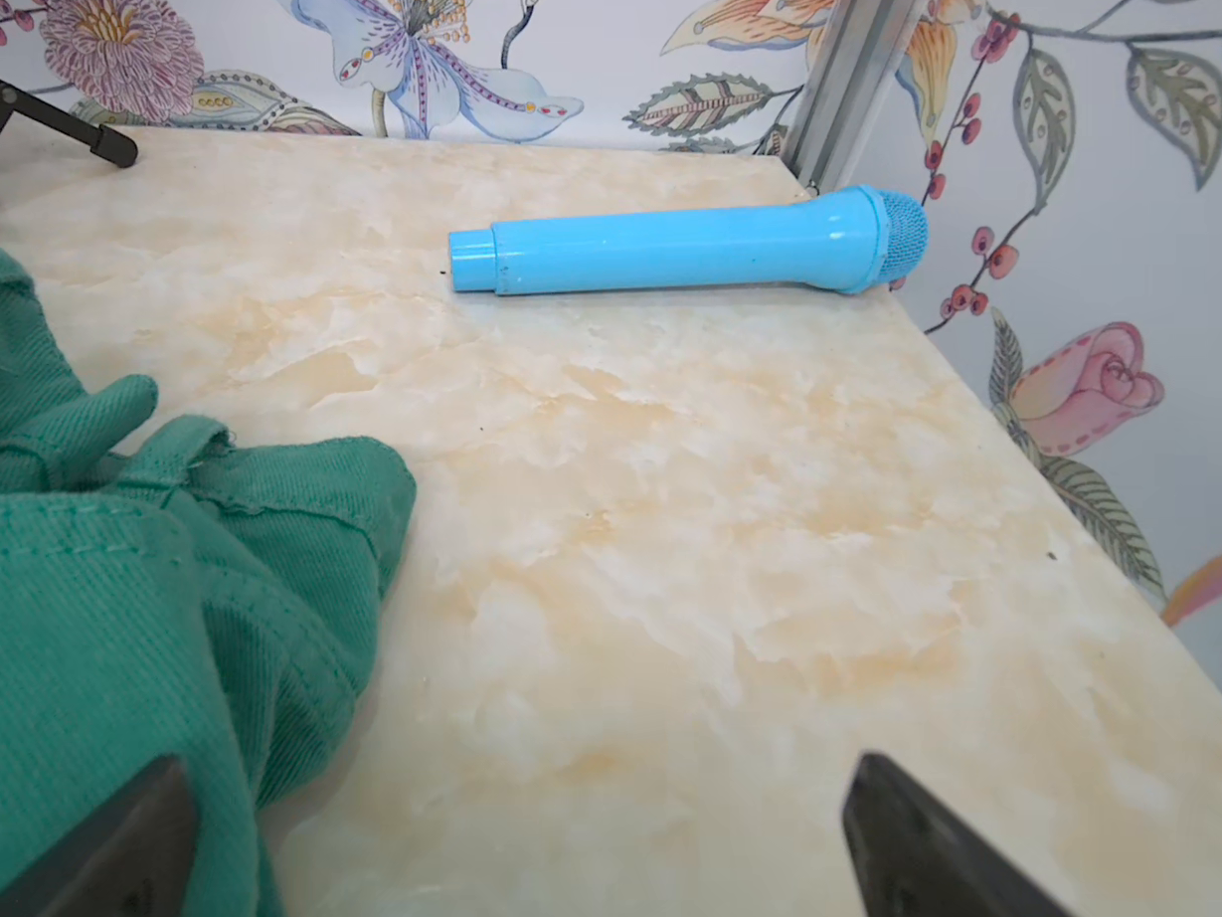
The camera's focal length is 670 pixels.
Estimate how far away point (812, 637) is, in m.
0.207
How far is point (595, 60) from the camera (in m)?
0.445
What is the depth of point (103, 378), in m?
0.254
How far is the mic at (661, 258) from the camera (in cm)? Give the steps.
Physical size ≈ 22.8 cm
Endpoints: (452, 280), (927, 232)
Size in the image = √((927 - 452)² + (280 - 232)²) = 477 px
Depth = focal length · physical size / size in the image = 670 · 22.8 / 477 = 32.0 cm
